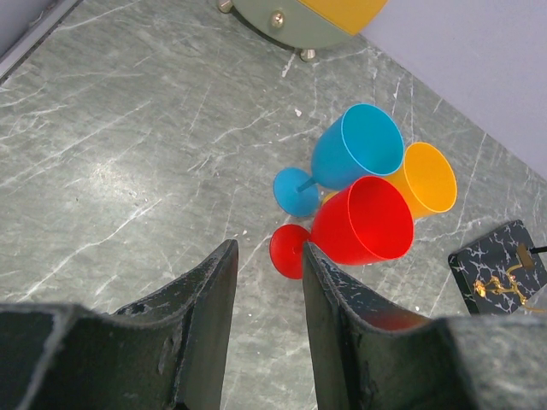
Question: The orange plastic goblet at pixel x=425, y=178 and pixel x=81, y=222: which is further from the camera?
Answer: The orange plastic goblet at pixel x=425, y=178

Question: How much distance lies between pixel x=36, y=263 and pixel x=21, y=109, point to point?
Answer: 16.7 cm

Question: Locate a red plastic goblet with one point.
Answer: x=362, y=220

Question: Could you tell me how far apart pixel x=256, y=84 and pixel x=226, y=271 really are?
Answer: 44.5 cm

